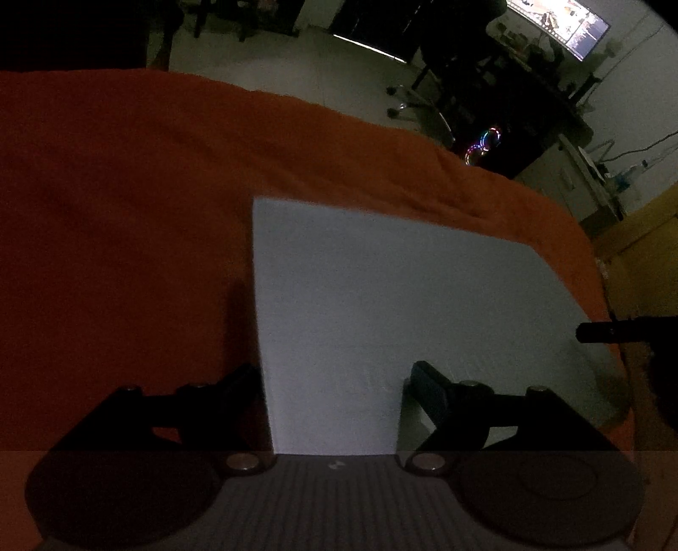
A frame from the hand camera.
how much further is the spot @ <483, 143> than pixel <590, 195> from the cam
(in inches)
around 13 inches
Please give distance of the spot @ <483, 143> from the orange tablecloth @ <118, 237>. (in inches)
around 54 inches
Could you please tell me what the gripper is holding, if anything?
Nothing, as far as can be seen
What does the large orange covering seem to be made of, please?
It seems to be made of soft fabric.
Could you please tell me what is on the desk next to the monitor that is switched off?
The monitor in the background is actually switched on, with a bright picture on its screen.
